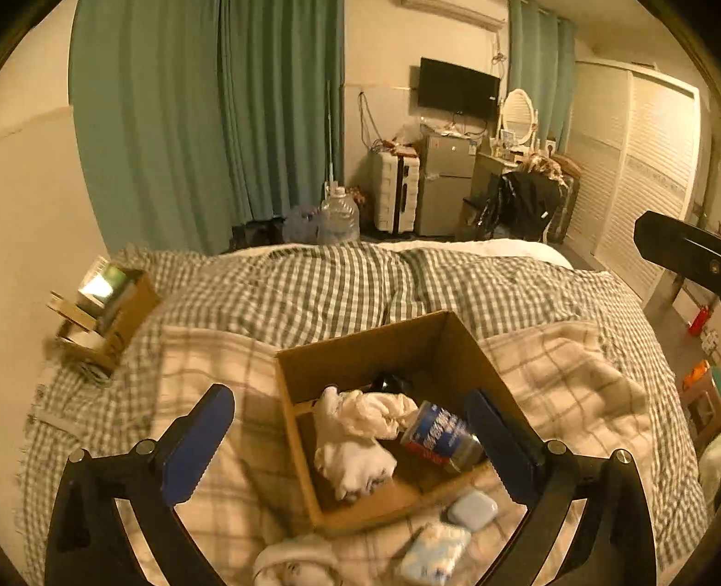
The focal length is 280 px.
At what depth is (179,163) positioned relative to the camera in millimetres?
1111

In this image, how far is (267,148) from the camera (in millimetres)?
1995

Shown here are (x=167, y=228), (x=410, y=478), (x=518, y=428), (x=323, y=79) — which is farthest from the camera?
(x=323, y=79)

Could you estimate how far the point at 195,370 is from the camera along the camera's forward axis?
0.31 m

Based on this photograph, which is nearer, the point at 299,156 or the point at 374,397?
the point at 374,397

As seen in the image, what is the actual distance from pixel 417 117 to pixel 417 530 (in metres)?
2.43

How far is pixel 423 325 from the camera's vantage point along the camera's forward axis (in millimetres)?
338

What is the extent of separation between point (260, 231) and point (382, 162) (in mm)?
1095

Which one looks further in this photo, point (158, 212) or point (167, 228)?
point (167, 228)

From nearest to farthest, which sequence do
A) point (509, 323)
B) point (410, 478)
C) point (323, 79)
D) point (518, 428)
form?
1. point (518, 428)
2. point (410, 478)
3. point (509, 323)
4. point (323, 79)

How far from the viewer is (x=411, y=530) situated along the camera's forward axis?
22.0 centimetres

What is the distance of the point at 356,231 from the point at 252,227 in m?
0.95

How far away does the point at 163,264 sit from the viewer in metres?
0.55

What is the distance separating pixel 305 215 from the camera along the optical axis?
6.407 ft

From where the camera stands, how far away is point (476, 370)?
0.30m

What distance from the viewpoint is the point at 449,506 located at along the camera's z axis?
242 millimetres

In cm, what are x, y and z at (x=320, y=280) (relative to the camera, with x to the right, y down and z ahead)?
(-6.9, -2.1, 48.2)

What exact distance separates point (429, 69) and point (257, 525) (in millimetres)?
2544

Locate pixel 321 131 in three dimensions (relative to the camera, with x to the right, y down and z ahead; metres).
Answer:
(-0.298, -1.296, 1.984)

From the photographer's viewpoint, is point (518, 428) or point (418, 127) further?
point (418, 127)

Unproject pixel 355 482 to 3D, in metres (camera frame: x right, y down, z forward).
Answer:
(-0.003, 0.177, 0.223)

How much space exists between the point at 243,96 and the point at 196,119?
66.3 cm

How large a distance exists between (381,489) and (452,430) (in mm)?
105
